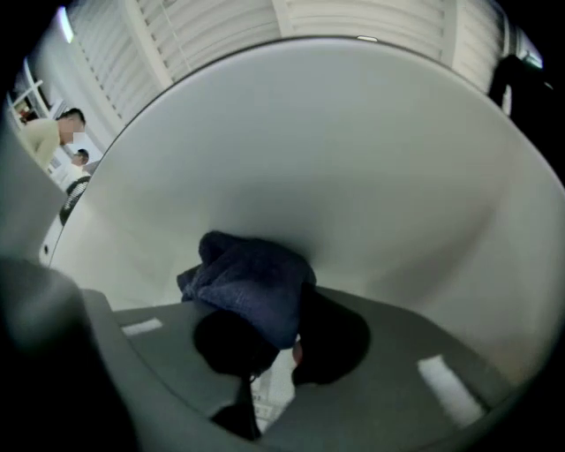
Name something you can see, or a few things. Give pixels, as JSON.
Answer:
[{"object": "bunched dark blue terry cloth", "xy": [252, 283]}]

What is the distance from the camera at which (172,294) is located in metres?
0.185

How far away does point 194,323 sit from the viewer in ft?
0.140
